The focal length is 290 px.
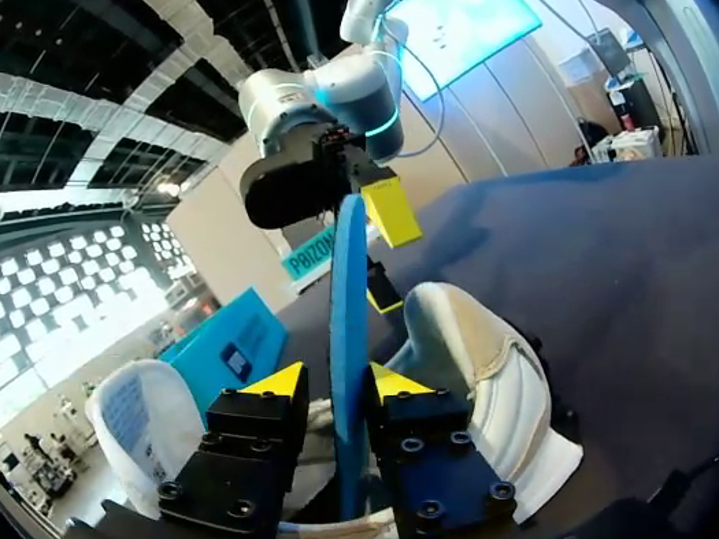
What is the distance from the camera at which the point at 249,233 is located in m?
2.315

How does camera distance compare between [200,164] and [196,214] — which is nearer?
[196,214]

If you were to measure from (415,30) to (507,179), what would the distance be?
1.508m

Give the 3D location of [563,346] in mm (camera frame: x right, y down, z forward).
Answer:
(148, 57, 166)

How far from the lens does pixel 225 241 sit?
2343 mm

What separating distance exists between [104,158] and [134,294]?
344.0 cm

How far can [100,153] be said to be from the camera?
378.6 cm

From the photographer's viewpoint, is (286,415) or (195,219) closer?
(286,415)

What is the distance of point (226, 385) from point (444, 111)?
212.6 cm

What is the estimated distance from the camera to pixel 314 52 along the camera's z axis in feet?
16.991

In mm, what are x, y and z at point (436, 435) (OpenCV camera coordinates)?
(22, 47, 71)

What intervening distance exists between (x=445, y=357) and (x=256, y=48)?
6805mm

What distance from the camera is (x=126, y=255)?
5.732 metres

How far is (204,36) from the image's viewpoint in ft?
10.675

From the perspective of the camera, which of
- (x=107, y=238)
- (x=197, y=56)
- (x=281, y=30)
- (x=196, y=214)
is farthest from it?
(x=107, y=238)

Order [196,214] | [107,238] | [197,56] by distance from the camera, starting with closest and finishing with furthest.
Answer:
[196,214] → [197,56] → [107,238]

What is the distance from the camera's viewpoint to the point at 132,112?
3.655m

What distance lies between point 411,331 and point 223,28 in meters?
6.089

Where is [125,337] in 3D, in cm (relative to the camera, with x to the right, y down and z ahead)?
(-539.6, 168.8, 499.8)

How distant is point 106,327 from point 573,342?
7.604m

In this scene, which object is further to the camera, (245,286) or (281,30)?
(281,30)

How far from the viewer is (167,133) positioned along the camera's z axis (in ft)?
16.101

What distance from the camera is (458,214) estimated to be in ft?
2.047
